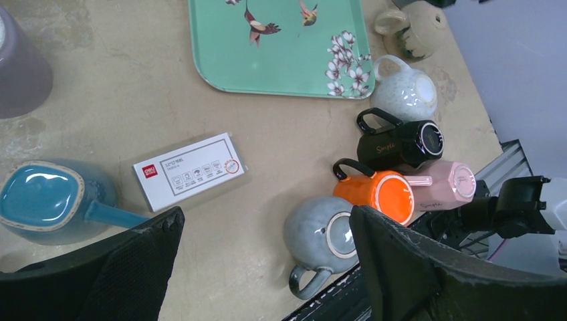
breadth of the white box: 2.2 inches
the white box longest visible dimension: 4.4 inches
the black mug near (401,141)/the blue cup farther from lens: The black mug
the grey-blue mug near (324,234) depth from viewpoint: 12.9 inches
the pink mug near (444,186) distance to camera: 16.1 inches
